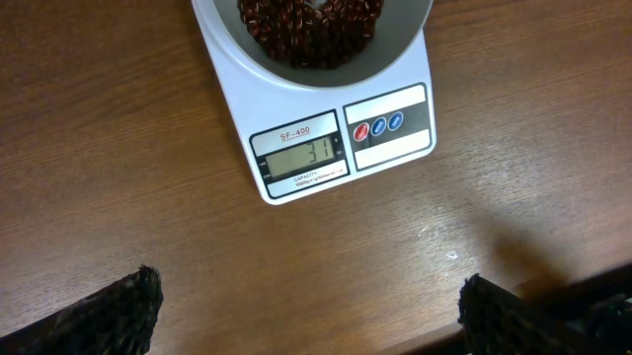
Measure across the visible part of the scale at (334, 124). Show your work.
True size ~ 15.6 cm
Edge pixels: (227, 102), (431, 95)
Apparent size = sqrt((431 - 227)**2 + (102 - 95)**2) = 204 px
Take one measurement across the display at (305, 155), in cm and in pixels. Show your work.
True size ~ 5.0 cm
Edge pixels: (269, 167), (331, 147)
Apparent size = sqrt((331 - 269)**2 + (167 - 147)**2) = 65 px
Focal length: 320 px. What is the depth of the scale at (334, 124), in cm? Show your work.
Distance = focal length * true size / apparent size = 320 * 15.6 / 204 = 24.5 cm
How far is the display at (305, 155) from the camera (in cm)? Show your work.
Distance = focal length * true size / apparent size = 320 * 5.0 / 65 = 24.6 cm
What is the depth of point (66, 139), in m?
0.233
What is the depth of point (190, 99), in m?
0.241
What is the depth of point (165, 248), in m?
0.268
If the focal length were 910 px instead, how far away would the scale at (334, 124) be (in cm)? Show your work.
Distance = focal length * true size / apparent size = 910 * 15.6 / 204 = 69.6 cm
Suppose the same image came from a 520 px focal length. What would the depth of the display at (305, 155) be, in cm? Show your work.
Distance = focal length * true size / apparent size = 520 * 5.0 / 65 = 40.0 cm
